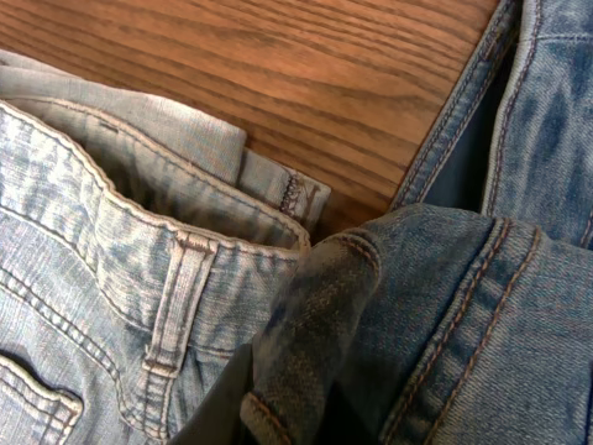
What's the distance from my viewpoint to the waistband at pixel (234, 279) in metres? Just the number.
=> 0.123
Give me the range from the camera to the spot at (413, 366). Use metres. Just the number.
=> 0.128
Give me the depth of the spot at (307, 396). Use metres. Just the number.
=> 0.069
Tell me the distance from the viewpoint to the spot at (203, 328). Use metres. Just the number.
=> 0.126
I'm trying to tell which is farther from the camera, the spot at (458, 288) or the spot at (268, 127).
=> spot at (268, 127)
